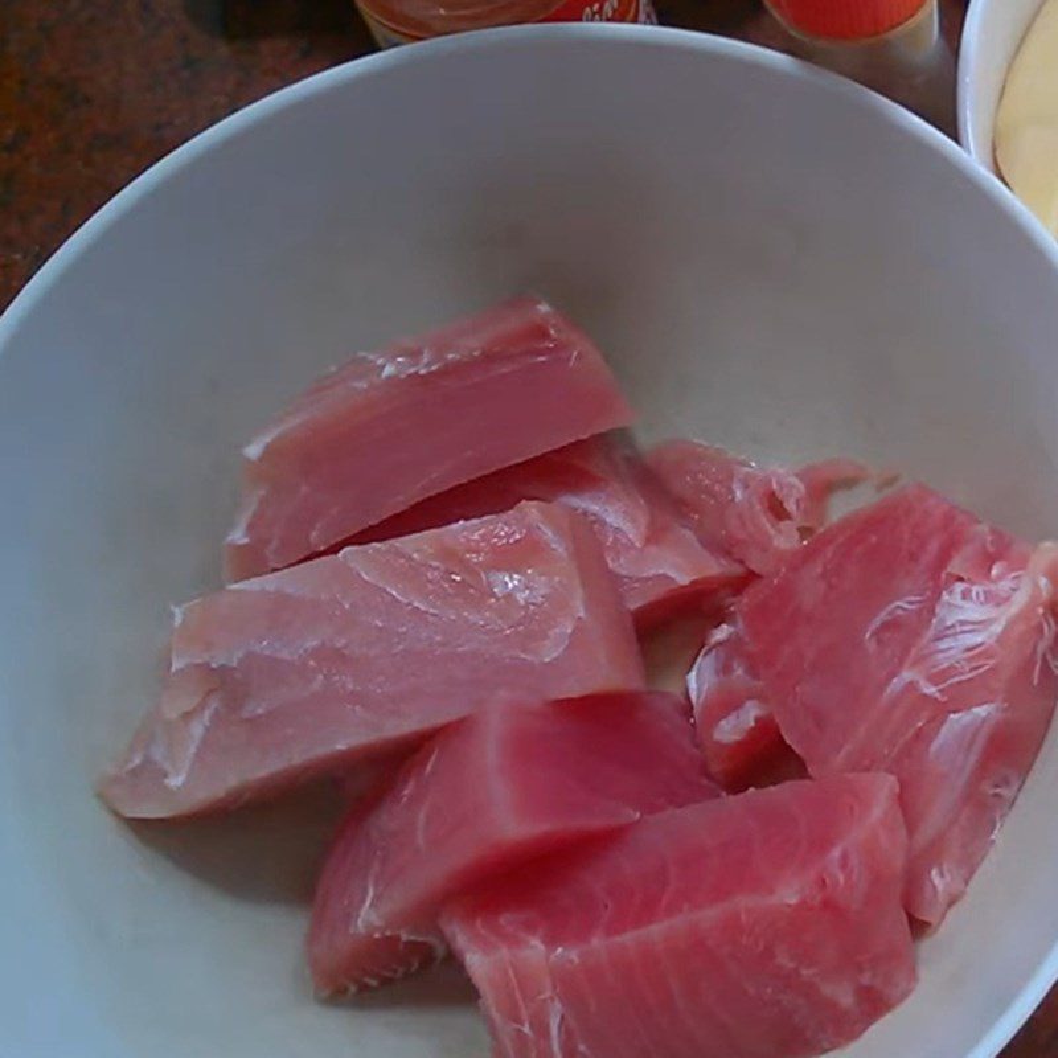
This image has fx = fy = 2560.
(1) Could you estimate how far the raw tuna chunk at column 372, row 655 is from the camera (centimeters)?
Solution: The depth of the raw tuna chunk at column 372, row 655 is 44.9 centimeters.
